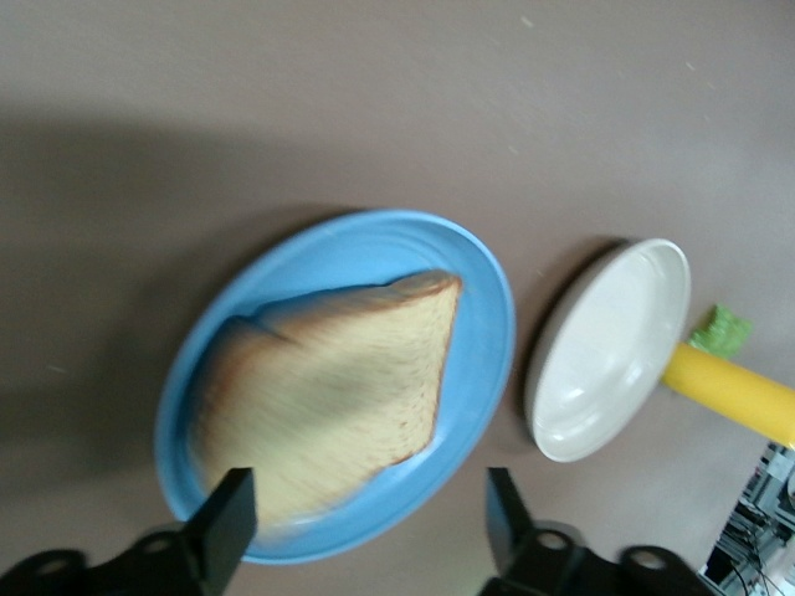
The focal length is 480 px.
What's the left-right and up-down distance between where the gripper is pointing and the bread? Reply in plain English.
Translate 2.7 cm left and 1.3 cm up.
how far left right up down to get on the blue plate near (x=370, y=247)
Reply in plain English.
Needs 0.4 cm left and 8.3 cm up to point at the blue plate.
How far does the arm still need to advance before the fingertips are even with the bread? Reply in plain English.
Approx. 5.5 cm.
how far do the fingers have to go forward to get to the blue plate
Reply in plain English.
7.3 cm.
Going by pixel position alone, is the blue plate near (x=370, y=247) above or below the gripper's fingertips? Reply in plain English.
In the photo, the blue plate near (x=370, y=247) is above the gripper's fingertips.
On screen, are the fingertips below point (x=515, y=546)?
No.
